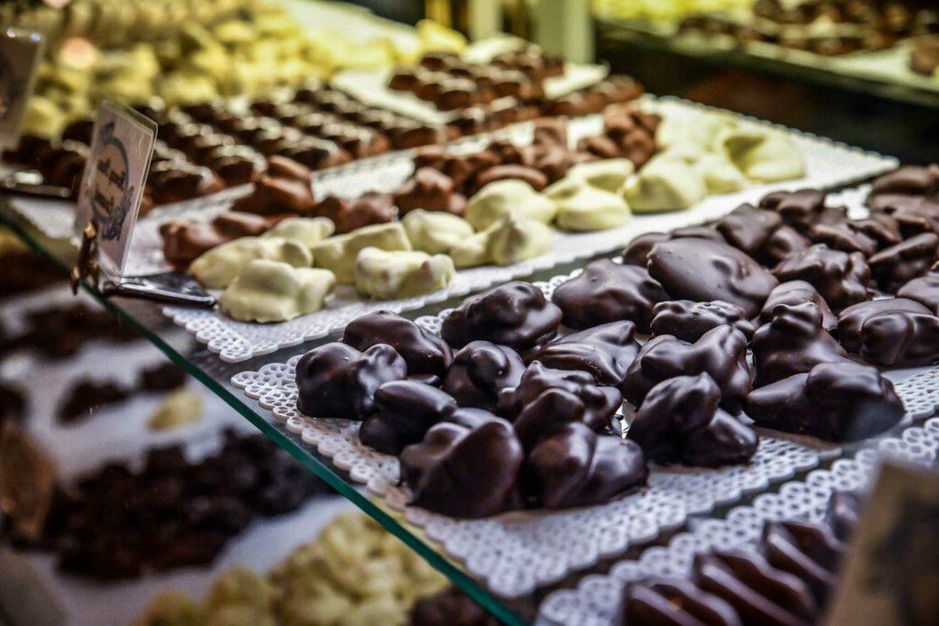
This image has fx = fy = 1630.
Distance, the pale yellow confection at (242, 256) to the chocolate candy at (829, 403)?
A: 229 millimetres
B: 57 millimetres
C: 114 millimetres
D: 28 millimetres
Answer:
A
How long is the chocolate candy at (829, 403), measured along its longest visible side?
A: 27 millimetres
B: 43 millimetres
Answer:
B
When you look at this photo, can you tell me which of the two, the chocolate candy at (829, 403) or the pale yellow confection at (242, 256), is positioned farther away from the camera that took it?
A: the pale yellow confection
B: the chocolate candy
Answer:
A
